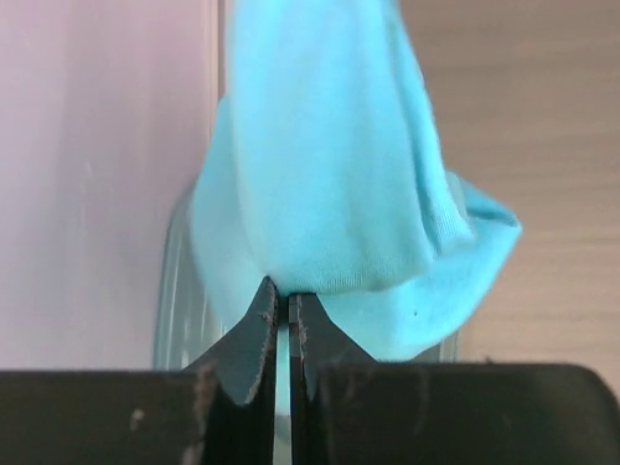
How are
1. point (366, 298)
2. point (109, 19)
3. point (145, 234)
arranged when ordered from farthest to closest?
1. point (145, 234)
2. point (109, 19)
3. point (366, 298)

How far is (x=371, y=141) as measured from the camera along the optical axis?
14.3 cm

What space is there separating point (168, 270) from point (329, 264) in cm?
33.3

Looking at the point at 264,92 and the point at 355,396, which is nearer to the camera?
the point at 355,396

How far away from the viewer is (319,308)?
0.396ft

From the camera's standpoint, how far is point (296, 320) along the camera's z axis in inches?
4.25

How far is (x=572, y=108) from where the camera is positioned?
44.3 centimetres

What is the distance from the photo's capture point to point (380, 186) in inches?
5.50

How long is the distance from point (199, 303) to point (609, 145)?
0.395 meters

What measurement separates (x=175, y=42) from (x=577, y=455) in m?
0.501

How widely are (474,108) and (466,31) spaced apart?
7.6 centimetres

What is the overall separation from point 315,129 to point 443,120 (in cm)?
35.6

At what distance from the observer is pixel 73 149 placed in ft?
1.080

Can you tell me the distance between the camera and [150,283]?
419mm

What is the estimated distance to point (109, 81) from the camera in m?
0.368

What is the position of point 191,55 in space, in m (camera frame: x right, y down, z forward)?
(-0.123, -0.184, 0.499)

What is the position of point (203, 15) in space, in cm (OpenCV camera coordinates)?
(-11.6, -23.8, 52.7)

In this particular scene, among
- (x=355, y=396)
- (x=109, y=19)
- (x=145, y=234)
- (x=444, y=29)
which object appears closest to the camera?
(x=355, y=396)

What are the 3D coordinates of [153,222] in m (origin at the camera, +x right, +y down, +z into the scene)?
(-0.138, -0.009, 0.424)

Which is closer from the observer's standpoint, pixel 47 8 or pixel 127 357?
pixel 47 8

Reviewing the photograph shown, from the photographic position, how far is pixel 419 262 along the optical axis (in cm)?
13.5

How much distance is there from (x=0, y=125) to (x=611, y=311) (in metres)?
0.485

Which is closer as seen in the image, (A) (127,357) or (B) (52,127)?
(B) (52,127)
